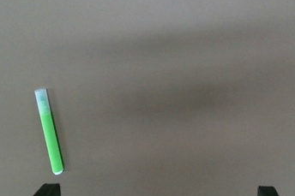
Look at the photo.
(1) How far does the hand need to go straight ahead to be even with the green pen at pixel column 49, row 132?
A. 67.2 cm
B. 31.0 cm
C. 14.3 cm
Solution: B.
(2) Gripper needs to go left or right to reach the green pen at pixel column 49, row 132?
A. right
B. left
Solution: B.
